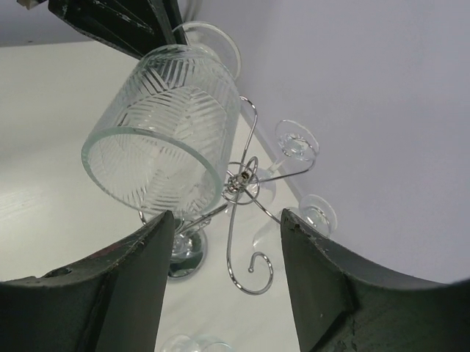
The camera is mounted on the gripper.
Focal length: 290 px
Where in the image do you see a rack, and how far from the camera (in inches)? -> (x=239, y=180), 13 inches
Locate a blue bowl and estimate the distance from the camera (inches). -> blue bowl not visible
